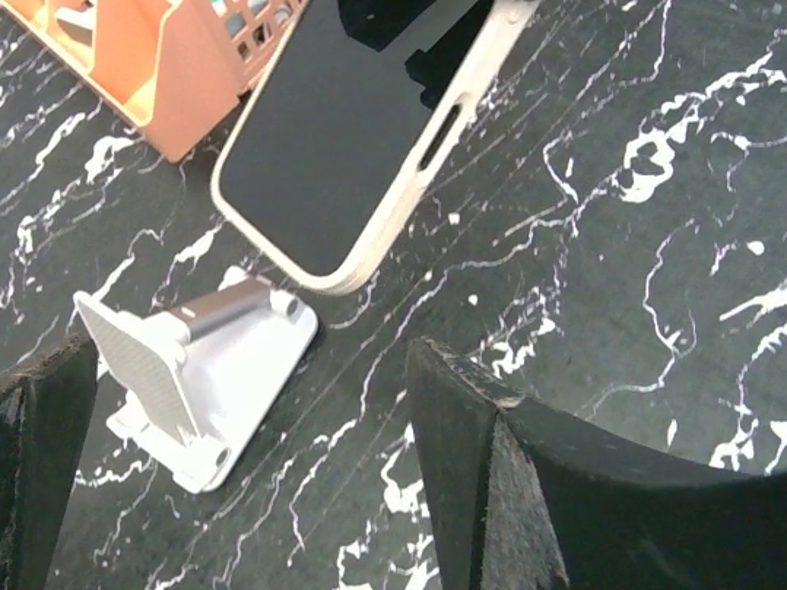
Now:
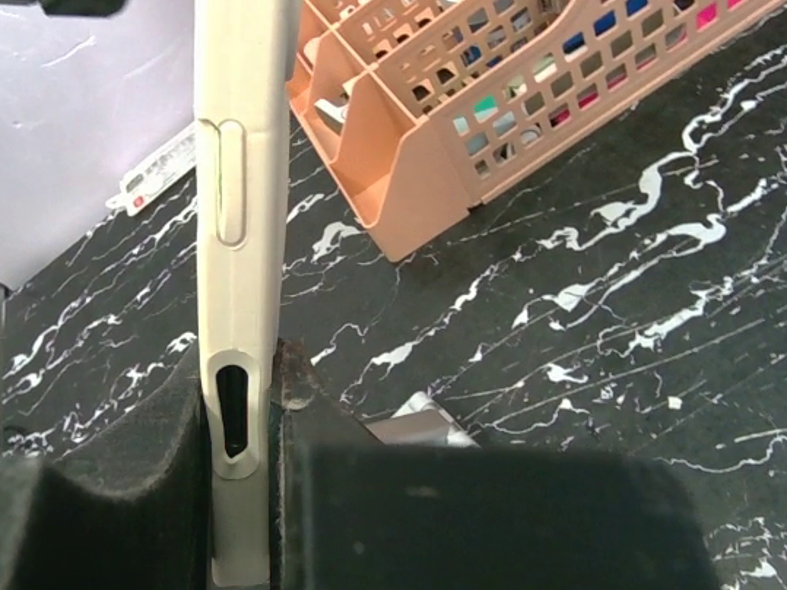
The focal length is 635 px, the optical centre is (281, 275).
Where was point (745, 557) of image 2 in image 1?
[532, 321]
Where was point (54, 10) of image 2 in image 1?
out of view
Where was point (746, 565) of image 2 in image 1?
[534, 327]
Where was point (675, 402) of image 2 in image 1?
[454, 217]
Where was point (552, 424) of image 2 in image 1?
hidden
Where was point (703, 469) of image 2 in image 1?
[487, 264]
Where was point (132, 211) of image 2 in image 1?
out of view
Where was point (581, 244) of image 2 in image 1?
hidden
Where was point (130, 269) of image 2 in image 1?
out of view
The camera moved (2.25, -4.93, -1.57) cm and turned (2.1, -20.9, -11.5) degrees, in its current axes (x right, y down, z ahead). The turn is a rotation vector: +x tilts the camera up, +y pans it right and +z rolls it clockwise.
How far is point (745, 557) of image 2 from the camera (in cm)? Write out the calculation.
Same point in image 1: (532, 321)
Lens distortion: small
Without the rotation = (532, 321) rotated by (-2.1, 20.9, 11.5) degrees = (840, 449)
Parallax in y = 449 - 557 = -108 px
Pixels from centre = 449 - 275 = 174 px
Depth = (focal length * move down - pixels from centre * move ahead) / parallax = (635 * (-4.93) - 174 * (-1.57)) / (-108) = (-3130.55 - (-273.18)) / (-108) = -2857.37 / (-108) = 26.5 cm
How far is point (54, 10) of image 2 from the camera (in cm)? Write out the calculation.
Same point in image 1: out of view, so can't triangulate
Depth: about 17.7 cm
